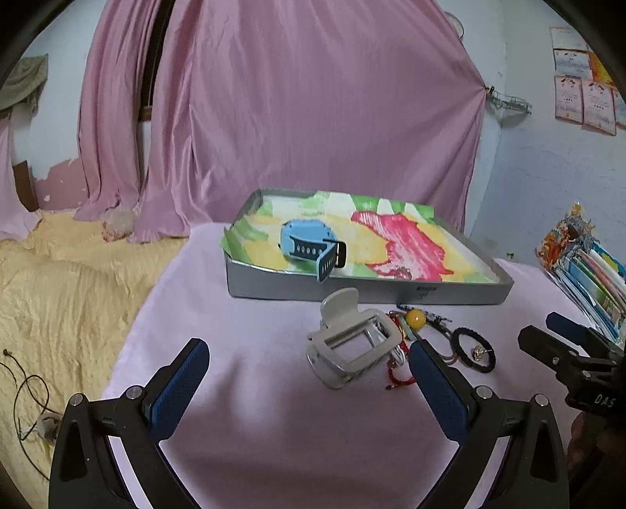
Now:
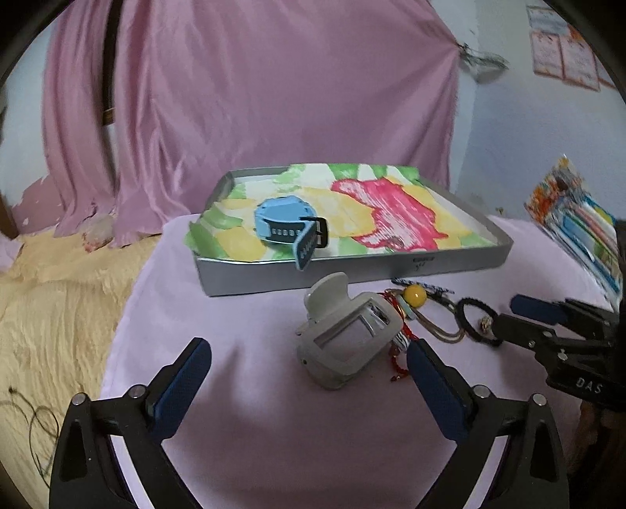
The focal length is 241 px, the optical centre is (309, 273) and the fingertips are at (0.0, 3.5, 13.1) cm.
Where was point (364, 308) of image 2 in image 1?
[370, 323]
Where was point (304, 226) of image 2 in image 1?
[326, 247]
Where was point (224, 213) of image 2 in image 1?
[252, 226]
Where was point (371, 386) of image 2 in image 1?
[369, 391]
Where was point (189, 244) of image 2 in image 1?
[223, 247]
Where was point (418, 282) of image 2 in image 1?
[420, 309]
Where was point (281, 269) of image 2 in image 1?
[302, 281]
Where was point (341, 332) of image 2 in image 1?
[347, 341]
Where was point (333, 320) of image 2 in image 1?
[343, 327]
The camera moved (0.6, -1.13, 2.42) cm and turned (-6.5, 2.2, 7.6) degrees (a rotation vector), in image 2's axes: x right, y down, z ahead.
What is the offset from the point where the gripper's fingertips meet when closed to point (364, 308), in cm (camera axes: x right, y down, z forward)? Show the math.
Same point in image 1: (370, 323)
Lens distortion: too large to triangulate
Depth: about 15.0 cm
Right of the camera = (x - centre x) * depth / focal length = (364 - 309) * 15.0 / 241 = 3.4 cm
Down from the camera = (y - centre y) * depth / focal length = (308 - 273) * 15.0 / 241 = 2.2 cm
From the fingertips = (right, down, depth) - fingertips = (3.4, 2.2, 15.0) - (0.0, 3.5, 13.1) = (3.4, -1.3, 1.9) cm
Would the fingertips close on that exact spot? no
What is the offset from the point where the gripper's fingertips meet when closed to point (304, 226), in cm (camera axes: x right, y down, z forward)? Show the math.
Same point in image 1: (326, 247)
Lens distortion: small
Without the rotation = (326, 247) rotated by (6.5, -2.2, -7.6) degrees = (311, 218)
Shift in y = 218 - 226 = -8 px, too small to triangulate
Depth: about 18.8 cm
Right of the camera = (x - centre x) * depth / focal length = (304 - 309) * 18.8 / 241 = -0.4 cm
Down from the camera = (y - centre y) * depth / focal length = (226 - 273) * 18.8 / 241 = -3.7 cm
From the fingertips = (right, down, depth) - fingertips = (-0.4, -3.7, 18.8) - (0.0, 3.5, 13.1) = (-0.4, -7.2, 5.7) cm
Would the fingertips close on that exact spot? no
